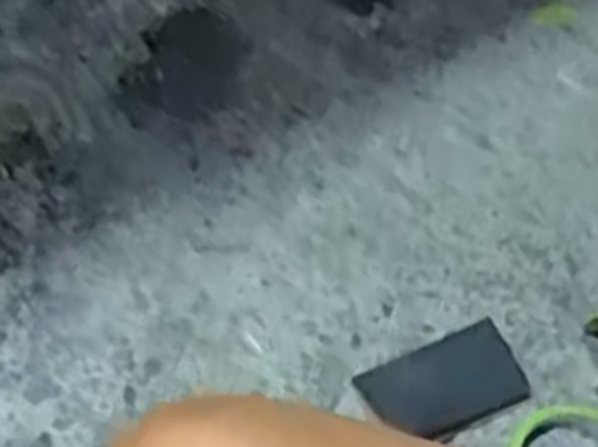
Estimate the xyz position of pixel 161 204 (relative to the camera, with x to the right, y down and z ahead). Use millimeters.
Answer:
(-107, -15, 952)

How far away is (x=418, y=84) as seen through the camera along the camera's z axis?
1.021 m

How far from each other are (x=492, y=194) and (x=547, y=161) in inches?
2.13

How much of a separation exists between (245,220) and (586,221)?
0.882ft

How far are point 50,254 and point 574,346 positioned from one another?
40.6cm

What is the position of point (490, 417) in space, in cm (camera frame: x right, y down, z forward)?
(13.9, 14.0, 87.0)

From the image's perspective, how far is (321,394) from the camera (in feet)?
2.906

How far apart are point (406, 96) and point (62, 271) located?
318 mm

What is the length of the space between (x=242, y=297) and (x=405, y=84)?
24.3 cm

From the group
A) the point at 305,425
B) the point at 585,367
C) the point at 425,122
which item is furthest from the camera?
the point at 425,122

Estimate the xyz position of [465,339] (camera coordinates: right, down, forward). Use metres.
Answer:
(0.124, 0.087, 0.900)

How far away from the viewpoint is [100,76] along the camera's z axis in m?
1.014

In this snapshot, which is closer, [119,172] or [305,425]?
[305,425]

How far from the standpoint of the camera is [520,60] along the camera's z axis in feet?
3.349

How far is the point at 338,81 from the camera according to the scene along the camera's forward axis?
1.019 m

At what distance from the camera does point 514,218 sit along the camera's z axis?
95.9 cm

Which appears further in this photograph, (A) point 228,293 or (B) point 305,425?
(A) point 228,293

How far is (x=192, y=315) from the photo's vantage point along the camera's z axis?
0.913 metres

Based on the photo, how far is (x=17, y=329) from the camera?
0.908m

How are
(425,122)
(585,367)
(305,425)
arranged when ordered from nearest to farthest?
(305,425), (585,367), (425,122)

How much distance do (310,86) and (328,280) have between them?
0.589 feet

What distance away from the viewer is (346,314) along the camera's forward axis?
0.913m
